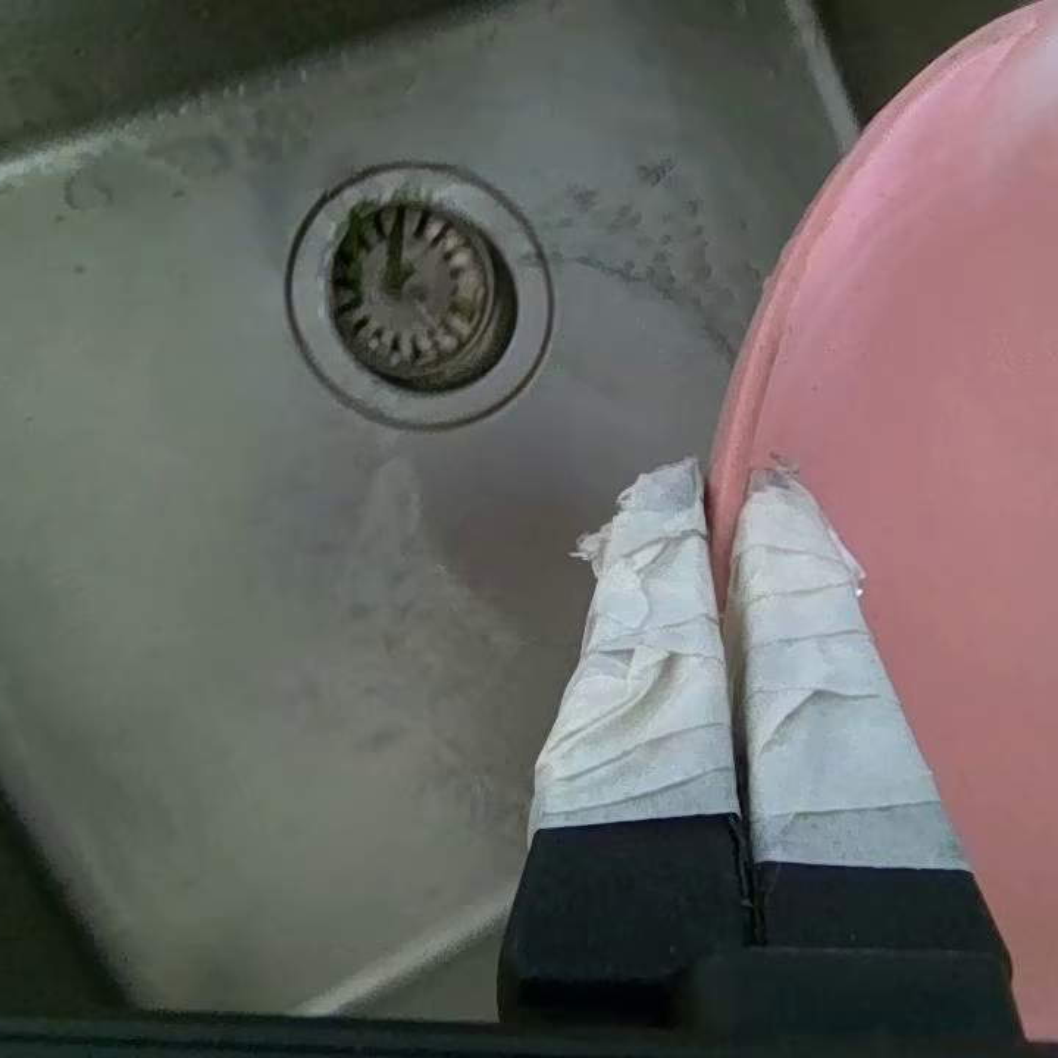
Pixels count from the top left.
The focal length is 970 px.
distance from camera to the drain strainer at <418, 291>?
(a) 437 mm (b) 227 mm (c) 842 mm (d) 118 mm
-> (a)
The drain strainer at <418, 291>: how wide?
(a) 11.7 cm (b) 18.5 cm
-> (a)
